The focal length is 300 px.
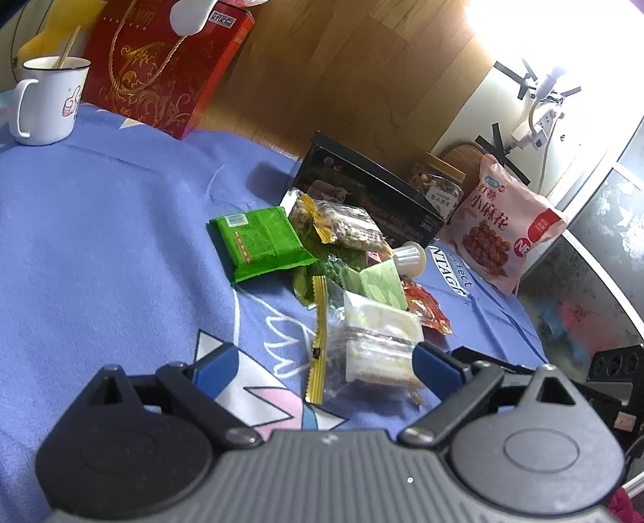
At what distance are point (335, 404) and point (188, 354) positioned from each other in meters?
0.098

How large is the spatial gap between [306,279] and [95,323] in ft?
0.530

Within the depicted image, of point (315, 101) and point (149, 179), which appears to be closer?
point (149, 179)

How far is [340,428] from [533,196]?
1.936ft

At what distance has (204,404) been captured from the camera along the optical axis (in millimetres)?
69

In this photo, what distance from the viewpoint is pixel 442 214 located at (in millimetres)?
518

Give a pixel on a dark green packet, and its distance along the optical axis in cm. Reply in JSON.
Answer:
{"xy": [260, 241], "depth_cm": 22.7}

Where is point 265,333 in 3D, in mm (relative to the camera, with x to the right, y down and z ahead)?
(-42, 39, 196)

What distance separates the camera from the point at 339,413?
0.181 metres

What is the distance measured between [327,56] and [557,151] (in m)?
0.627

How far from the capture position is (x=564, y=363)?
0.574m

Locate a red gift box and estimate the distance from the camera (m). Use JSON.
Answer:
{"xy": [161, 68], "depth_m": 0.257}

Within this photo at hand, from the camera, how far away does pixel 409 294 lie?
0.325m

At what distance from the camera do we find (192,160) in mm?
296

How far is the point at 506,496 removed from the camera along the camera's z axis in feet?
0.111

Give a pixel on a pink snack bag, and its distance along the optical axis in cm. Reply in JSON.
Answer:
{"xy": [503, 225], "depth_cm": 52.9}

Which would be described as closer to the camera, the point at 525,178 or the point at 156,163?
the point at 156,163

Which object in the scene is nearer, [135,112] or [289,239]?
[289,239]

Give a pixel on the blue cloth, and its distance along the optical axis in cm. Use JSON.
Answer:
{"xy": [101, 241], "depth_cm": 16.2}

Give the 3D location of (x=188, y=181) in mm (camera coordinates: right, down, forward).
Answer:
(-139, -93, 264)

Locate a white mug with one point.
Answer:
(48, 105)

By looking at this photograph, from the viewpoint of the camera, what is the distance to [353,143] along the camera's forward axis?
515mm
